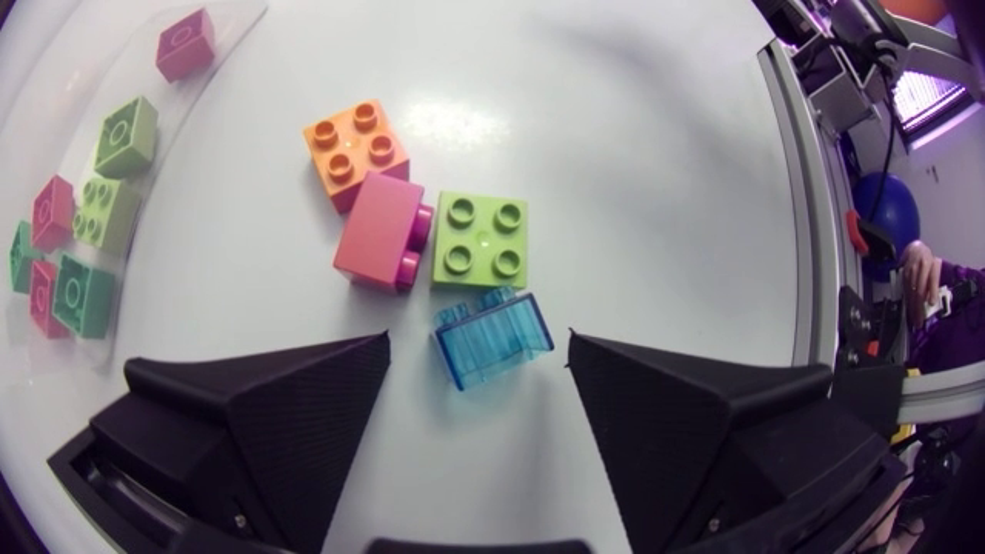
grip width for the green brick at (x=480, y=240): 32 mm
real distance the orange duplo brick at (x=354, y=145) to the green brick at (x=480, y=240): 57 mm
the orange duplo brick at (x=354, y=145) camera range: 116 mm
